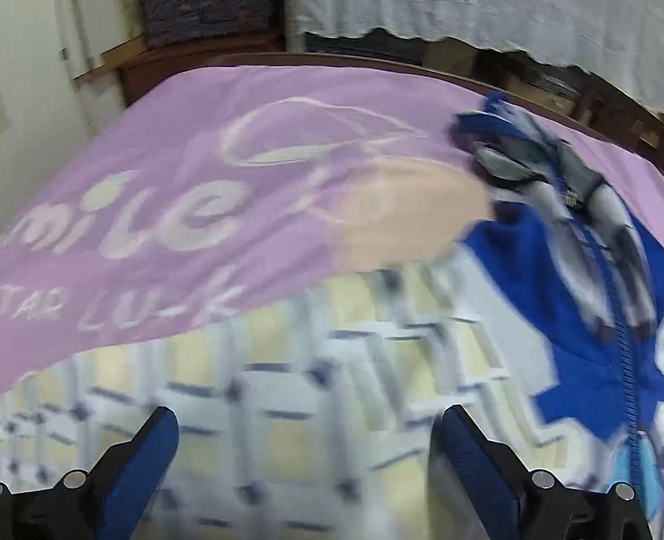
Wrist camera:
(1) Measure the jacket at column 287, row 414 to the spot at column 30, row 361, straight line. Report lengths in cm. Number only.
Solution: 13.8
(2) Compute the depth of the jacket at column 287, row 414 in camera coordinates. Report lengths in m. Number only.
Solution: 0.106
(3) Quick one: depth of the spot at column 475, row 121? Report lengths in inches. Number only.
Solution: 9.7
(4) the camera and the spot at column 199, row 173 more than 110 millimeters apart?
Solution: yep
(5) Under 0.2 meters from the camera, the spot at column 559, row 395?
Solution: yep
